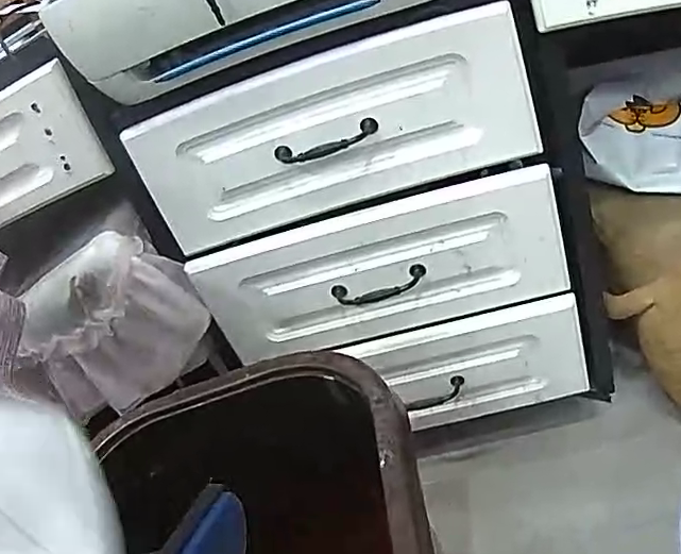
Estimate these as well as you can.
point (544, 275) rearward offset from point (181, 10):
17 cm.
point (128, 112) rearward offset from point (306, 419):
30 cm.
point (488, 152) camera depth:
66 cm.
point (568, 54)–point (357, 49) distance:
22 cm.
